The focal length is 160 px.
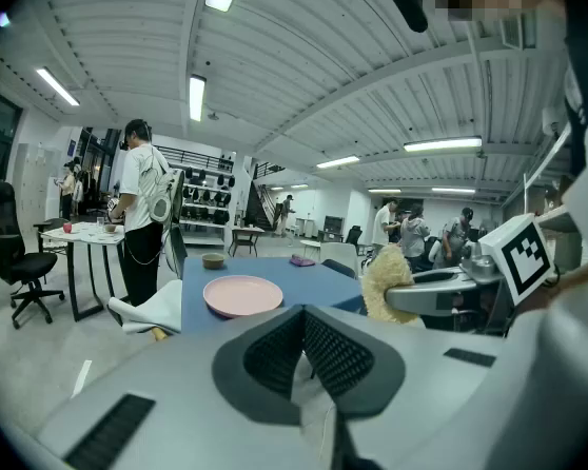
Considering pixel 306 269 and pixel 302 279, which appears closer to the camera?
pixel 302 279

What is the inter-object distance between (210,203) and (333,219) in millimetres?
3668

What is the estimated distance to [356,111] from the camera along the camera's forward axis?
6.247 feet

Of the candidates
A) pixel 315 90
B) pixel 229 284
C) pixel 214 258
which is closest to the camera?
pixel 229 284

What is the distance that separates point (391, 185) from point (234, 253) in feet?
16.015

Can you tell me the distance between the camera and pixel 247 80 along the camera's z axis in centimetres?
158.4

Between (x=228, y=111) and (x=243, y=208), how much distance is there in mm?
3318

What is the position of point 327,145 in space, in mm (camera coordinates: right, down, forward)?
(749, -2021, 3247)

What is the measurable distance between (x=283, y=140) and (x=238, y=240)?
240.4cm

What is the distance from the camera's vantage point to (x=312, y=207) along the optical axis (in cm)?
552.8

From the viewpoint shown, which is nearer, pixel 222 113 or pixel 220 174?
pixel 222 113

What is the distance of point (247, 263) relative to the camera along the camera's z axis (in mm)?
837

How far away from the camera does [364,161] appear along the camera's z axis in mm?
3427

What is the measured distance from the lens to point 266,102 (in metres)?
2.068

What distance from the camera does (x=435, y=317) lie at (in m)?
0.131

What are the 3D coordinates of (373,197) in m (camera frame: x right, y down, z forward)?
(2.808, -1.305, 5.143)

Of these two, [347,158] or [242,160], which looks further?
[242,160]

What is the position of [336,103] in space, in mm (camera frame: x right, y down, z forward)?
(572, -1774, 1713)

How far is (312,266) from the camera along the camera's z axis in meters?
0.988

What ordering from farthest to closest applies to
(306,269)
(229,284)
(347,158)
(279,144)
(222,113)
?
(279,144) → (347,158) → (222,113) → (306,269) → (229,284)

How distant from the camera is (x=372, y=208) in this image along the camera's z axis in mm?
5178

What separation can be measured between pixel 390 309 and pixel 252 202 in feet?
18.730

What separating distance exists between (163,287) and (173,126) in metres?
4.249
